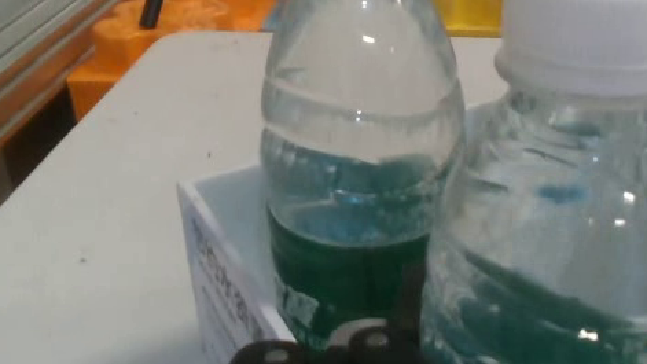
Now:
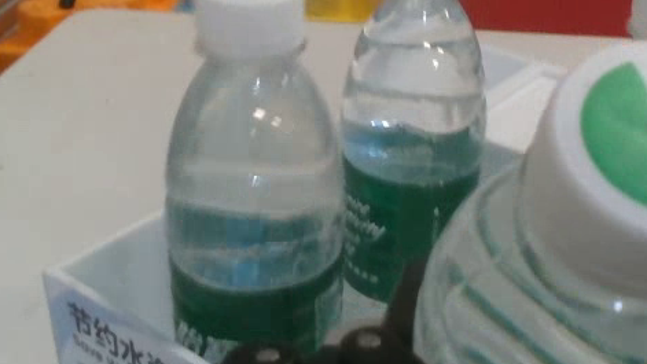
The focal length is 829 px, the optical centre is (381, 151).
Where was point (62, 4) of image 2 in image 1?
[143, 24]
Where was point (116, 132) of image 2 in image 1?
hidden
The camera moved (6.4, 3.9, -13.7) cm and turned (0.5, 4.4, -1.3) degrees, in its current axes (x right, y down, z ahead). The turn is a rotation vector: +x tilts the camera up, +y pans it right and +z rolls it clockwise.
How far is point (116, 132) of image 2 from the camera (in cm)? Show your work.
In image 1: hidden, so can't triangulate
Depth by eye: about 55.5 cm
